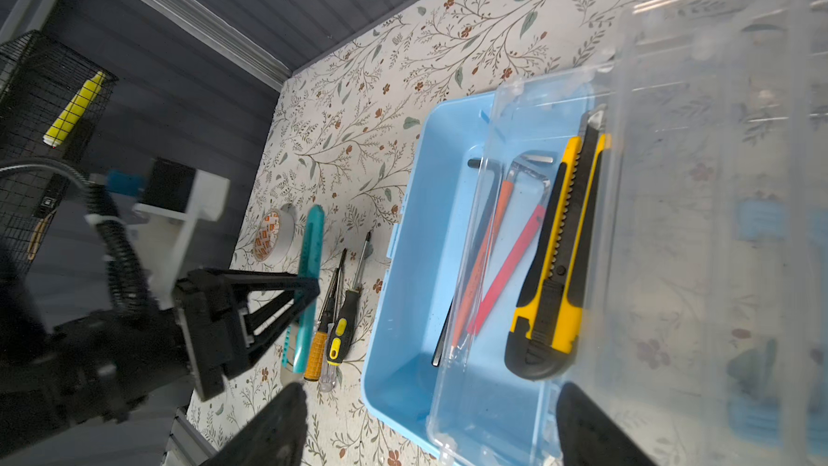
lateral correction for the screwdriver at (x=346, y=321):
Left.
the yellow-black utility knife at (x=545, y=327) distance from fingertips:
0.102 metres.
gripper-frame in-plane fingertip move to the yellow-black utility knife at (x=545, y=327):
Right 0.065 metres, down 0.040 metres.
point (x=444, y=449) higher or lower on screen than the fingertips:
Lower.
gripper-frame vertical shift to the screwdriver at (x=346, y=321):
Down 0.187 metres.
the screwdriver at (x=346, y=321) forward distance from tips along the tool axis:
0.232 metres.
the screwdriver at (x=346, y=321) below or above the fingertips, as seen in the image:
Above.
